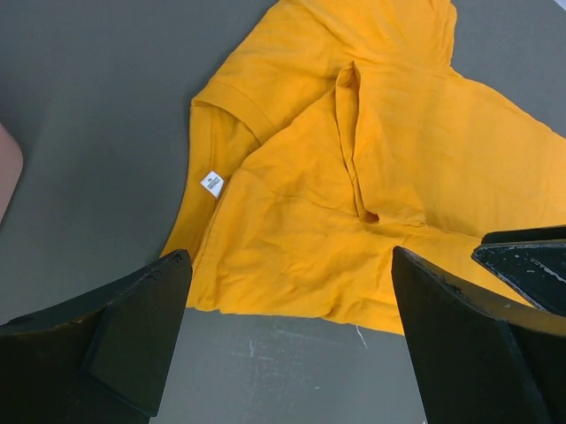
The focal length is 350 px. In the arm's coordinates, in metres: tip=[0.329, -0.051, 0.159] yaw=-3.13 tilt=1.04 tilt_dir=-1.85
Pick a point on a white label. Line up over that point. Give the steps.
White label: at (213, 181)
Where the gripper would land: (225, 253)
Offset right in the picture ≈ -0.007 m
Offset up in the picture ≈ 0.053 m
Picture right, in the arm's axes = (cos(yaw), sin(yaw)) = (cos(-3.13), sin(-3.13)) = (-1.000, -0.012)
Picture up, in the arm's axes = (-sin(yaw), cos(yaw)) = (0.012, -1.000)
Move = offset right · picture right + offset up · picture up = -0.007 · (-1.000, -0.012) + 0.053 · (0.012, -1.000) = (0.008, -0.053) m
Goal = tip + move = (0.329, -0.051) + (0.008, -0.053) = (0.337, -0.104) m
Distance to move = √(0.008² + (-0.053)²) = 0.054 m
Lined up already (within 0.02 m)? 0.054 ≥ 0.02, so no
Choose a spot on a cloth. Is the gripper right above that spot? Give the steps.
Cloth: at (355, 149)
Where the gripper would land: (225, 253)
Offset right in the picture ≈ 0.122 m
Offset up in the picture ≈ 0.093 m
Picture right, in the arm's axes = (cos(yaw), sin(yaw)) = (cos(-3.13), sin(-3.13)) = (-1.000, -0.012)
Picture up, in the arm's axes = (-sin(yaw), cos(yaw)) = (0.012, -1.000)
Move = offset right · picture right + offset up · picture up = 0.122 · (-1.000, -0.012) + 0.093 · (0.012, -1.000) = (-0.121, -0.094) m
Goal = tip + move = (0.329, -0.051) + (-0.121, -0.094) = (0.208, -0.145) m
Distance to move = √((-0.121)² + (-0.094)²) = 0.153 m
Lined up (within 0.02 m)? 0.153 ≥ 0.02, so no
